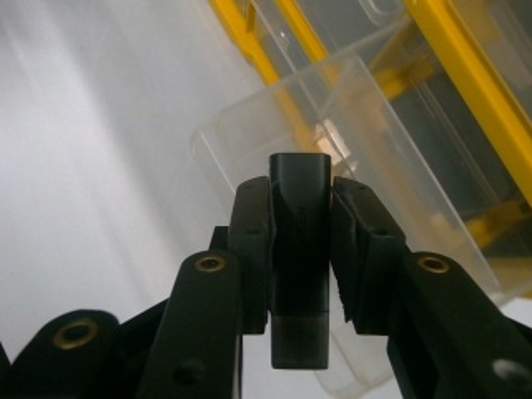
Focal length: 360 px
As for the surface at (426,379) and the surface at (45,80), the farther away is the surface at (45,80).
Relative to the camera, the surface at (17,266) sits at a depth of twelve inches.
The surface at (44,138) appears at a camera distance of thirteen inches.
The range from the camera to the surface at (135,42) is fourteen inches.
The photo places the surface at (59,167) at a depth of thirteen inches.
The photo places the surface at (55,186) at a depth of twelve inches.
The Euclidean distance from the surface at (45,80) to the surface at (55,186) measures four inches.
